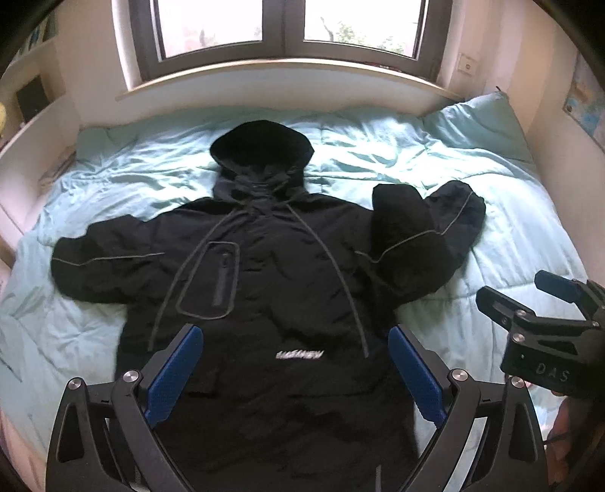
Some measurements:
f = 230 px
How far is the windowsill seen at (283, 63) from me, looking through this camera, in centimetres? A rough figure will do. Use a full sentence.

In this image, the depth of the windowsill seen at (283, 63) is roughly 58 cm.

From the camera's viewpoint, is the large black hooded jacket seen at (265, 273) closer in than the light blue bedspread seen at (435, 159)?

Yes.

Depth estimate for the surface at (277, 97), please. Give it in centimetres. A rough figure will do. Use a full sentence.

The surface at (277, 97) lies at roughly 70 cm from the camera.

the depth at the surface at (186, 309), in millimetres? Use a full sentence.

Relative to the camera, the surface at (186, 309) sits at a depth of 395 mm.

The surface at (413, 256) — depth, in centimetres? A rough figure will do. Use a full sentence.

Relative to the camera, the surface at (413, 256) sits at a depth of 39 cm.

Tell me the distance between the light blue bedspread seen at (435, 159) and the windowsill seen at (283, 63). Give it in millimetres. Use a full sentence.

Between the light blue bedspread seen at (435, 159) and the windowsill seen at (283, 63), the distance is 592 mm.

